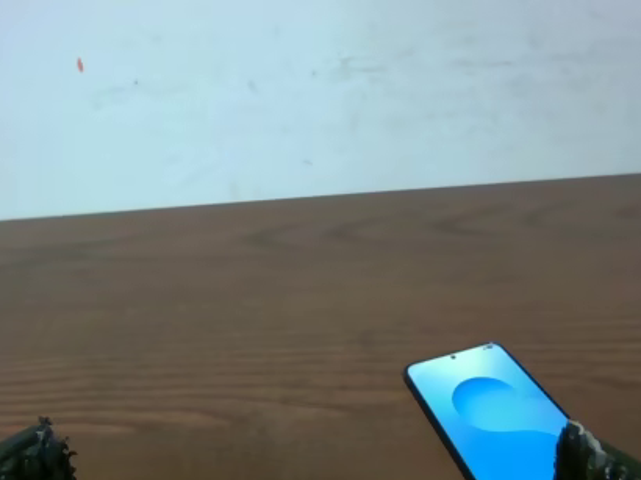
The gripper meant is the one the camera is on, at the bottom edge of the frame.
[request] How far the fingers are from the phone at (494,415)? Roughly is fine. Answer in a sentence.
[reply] That's about 24 cm.
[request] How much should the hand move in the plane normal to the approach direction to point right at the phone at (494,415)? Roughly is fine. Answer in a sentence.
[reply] Go 11 cm right and 14 cm down.
